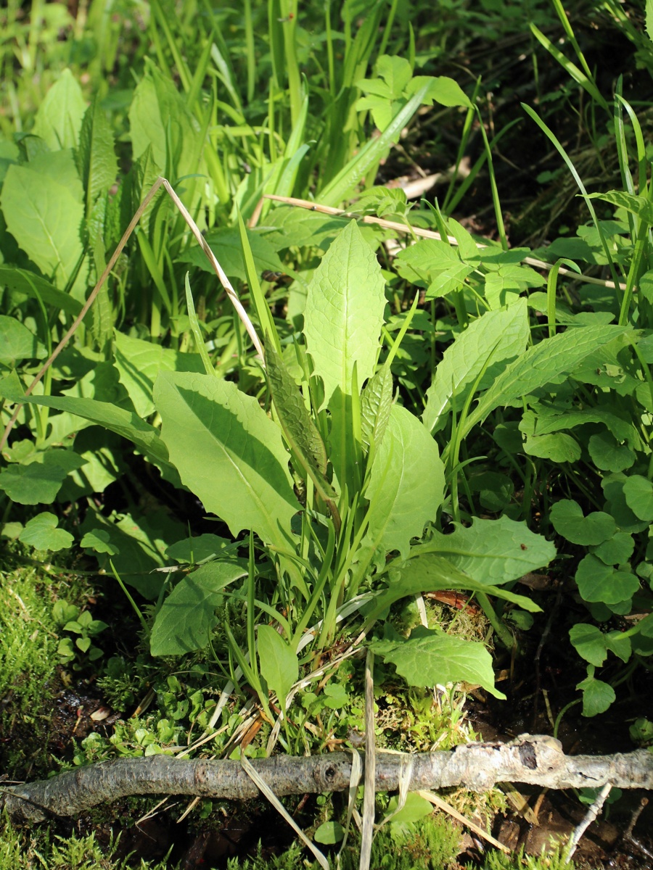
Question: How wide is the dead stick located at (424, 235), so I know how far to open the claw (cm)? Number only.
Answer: 0.6

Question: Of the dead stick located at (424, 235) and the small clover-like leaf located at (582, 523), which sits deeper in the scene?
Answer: dead stick

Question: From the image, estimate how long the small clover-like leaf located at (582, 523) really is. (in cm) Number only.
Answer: 3.7

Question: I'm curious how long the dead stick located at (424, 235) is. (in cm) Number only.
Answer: 26.8

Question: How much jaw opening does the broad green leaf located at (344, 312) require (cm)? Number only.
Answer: 4.7

